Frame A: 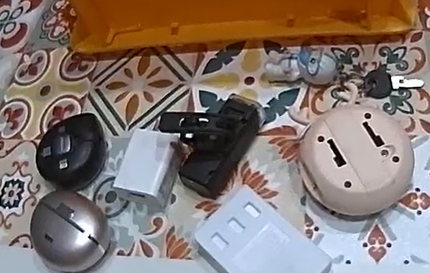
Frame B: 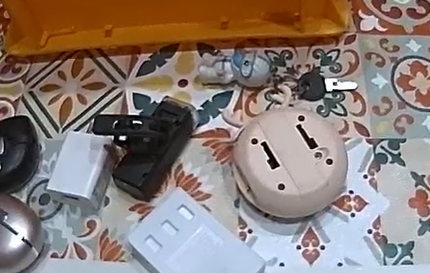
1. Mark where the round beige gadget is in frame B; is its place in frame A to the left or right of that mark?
right
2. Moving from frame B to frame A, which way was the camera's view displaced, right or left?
left
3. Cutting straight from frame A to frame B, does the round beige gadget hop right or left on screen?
left
